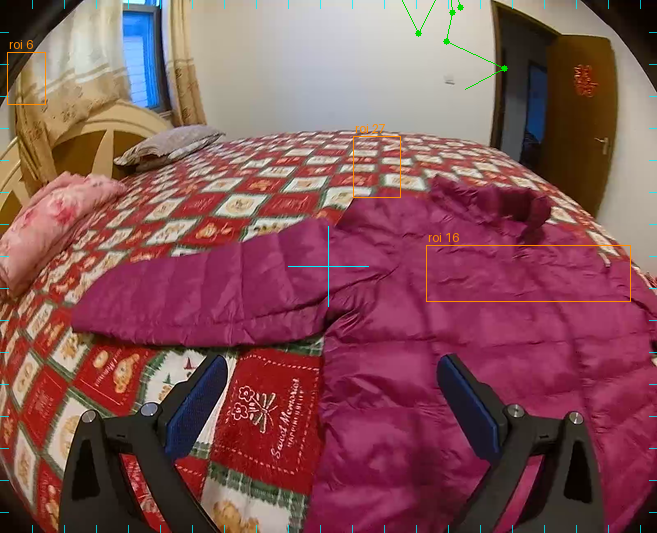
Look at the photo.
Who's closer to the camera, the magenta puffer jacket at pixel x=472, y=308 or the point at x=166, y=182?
The magenta puffer jacket at pixel x=472, y=308
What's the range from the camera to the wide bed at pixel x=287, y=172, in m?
0.490 m
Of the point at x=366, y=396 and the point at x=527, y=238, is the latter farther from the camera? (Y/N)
Y
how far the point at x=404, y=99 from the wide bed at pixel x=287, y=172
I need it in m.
1.618 m
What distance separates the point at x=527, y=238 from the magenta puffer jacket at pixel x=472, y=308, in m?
0.173 m
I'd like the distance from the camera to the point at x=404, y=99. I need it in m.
1.459 m
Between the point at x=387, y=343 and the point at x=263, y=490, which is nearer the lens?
The point at x=263, y=490
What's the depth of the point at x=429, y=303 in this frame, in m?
0.170 m
